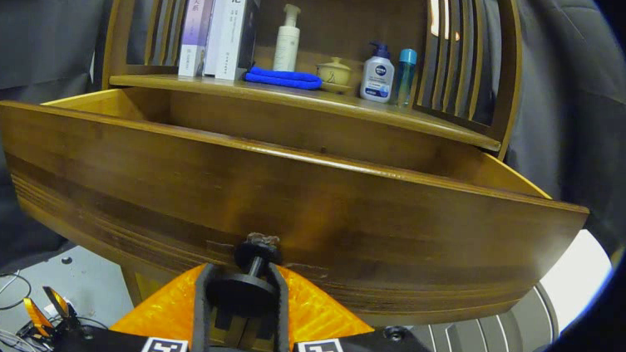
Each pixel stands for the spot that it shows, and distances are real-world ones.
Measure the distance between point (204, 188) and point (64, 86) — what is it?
0.85 m

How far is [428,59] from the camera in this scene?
52.1cm

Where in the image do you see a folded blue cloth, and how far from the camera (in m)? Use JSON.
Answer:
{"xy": [283, 77], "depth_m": 0.426}

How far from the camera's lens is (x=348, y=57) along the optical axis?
0.56m

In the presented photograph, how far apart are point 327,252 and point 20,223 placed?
1.00m

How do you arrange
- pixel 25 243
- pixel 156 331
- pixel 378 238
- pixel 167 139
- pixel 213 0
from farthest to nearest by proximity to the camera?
pixel 25 243 → pixel 213 0 → pixel 378 238 → pixel 167 139 → pixel 156 331

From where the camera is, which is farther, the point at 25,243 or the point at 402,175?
the point at 25,243

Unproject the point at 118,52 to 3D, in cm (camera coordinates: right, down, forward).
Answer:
(-24.2, -18.7, 25.1)

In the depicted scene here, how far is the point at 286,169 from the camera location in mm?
125

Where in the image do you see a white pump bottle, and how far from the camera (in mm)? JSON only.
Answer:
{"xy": [287, 40], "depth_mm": 452}

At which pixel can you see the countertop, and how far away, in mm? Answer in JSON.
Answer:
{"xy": [308, 102], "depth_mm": 274}

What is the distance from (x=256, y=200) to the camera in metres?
0.13

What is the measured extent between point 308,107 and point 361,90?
28.6 centimetres

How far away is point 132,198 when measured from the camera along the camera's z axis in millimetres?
136

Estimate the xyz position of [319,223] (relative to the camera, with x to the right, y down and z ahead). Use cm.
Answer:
(0.4, 2.8, 13.8)

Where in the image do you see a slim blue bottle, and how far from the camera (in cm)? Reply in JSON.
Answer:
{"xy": [406, 75], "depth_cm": 49.6}

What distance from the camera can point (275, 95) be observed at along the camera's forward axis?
0.27 metres

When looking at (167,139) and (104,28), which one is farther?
(104,28)

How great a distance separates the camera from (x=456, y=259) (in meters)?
0.15

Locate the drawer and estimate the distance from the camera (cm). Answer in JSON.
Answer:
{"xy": [283, 202], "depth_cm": 13.3}

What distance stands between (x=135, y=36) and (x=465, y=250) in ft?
3.29

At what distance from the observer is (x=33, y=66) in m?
0.40

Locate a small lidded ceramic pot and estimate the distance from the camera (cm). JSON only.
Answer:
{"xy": [334, 74], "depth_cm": 48.8}
